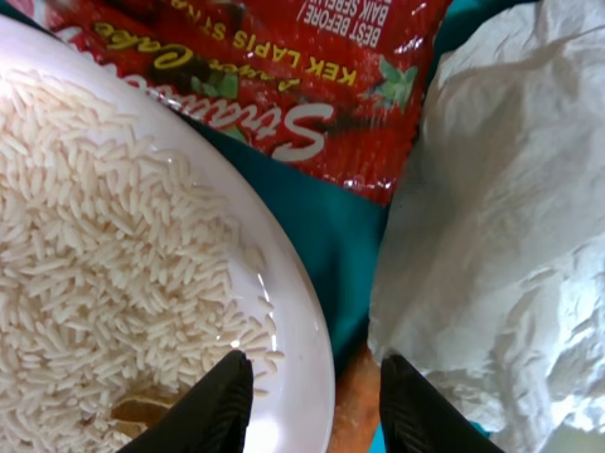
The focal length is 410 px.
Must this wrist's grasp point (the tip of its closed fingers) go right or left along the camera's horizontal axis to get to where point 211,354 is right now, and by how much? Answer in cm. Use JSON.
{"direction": "left", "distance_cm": 2.9}

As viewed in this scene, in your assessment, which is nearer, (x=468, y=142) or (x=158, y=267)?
(x=468, y=142)

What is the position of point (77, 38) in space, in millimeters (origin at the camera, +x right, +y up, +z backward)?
(-38, 32, -70)

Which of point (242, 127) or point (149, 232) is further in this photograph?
point (149, 232)

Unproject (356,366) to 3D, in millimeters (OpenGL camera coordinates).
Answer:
(15, -40, -115)

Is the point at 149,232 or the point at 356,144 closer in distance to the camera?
the point at 356,144

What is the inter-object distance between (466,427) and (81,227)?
0.093m

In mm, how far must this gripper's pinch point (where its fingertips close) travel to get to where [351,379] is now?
25

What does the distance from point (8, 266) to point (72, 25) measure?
60 millimetres

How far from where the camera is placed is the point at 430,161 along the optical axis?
9.2cm

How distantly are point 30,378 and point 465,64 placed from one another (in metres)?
0.125

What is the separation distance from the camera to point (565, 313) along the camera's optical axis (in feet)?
0.270

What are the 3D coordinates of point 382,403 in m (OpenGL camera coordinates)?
(0.019, -0.041, -0.094)

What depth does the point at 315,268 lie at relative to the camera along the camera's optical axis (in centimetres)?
11.6

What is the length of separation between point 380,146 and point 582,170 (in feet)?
0.129

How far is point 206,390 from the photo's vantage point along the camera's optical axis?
73 millimetres

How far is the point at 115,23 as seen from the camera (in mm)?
73

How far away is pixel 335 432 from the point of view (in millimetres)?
115

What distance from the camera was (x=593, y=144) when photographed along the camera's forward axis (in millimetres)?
76

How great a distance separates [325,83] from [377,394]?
8.2 cm

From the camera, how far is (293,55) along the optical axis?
8.4 cm

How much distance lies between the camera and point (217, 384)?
76 mm

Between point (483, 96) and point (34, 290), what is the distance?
0.361ft

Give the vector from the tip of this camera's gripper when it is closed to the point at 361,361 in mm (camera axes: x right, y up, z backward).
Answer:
(14, -4, -19)

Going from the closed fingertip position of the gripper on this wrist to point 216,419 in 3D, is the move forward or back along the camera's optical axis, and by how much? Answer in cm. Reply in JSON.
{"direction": "back", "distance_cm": 2.8}
